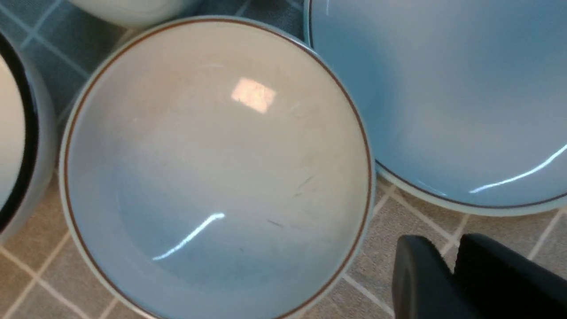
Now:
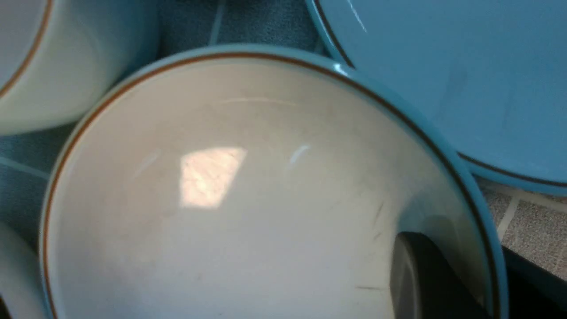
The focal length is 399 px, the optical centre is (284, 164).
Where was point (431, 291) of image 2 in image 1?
on the gripper
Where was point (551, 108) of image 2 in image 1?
[423, 142]
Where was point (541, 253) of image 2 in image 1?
[392, 236]
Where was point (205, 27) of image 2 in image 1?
[231, 11]
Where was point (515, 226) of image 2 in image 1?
[382, 213]
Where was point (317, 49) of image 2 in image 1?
hidden
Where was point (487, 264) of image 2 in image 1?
on the gripper
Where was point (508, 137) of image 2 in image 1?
[393, 149]
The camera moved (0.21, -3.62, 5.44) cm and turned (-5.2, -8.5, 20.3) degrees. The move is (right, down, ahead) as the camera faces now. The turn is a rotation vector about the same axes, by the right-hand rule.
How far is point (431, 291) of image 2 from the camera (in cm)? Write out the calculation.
Same point in image 1: it moves with the camera, so can't triangulate
Estimated depth ≈ 8.8 cm
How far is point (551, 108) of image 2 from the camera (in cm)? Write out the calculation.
Same point in image 1: (423, 142)
Lens distortion: small
Without the rotation = (423, 142) rotated by (5.2, 8.5, -20.3) degrees = (470, 42)
Shift in x = 470 - 551 = -81 px
Pixels from centre = 470 - 284 = 186 px
Depth = (focal length × move right - pixels from centre × move ahead) / shift = (399 × 0.21 - 186 × 5.44) / (-81) = (83.79 - 1011.84) / (-81) = -928.05 / (-81) = 11.5 cm
